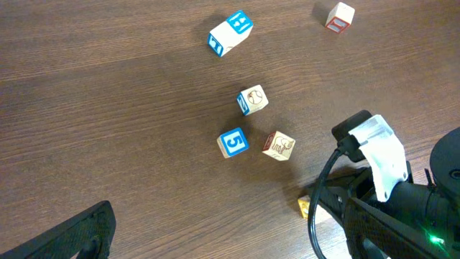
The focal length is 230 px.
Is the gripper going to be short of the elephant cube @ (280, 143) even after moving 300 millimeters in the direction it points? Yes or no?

No.

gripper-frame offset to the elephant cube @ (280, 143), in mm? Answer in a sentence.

It's 67 millimeters to the right, 83 millimeters down and 204 millimeters forward.

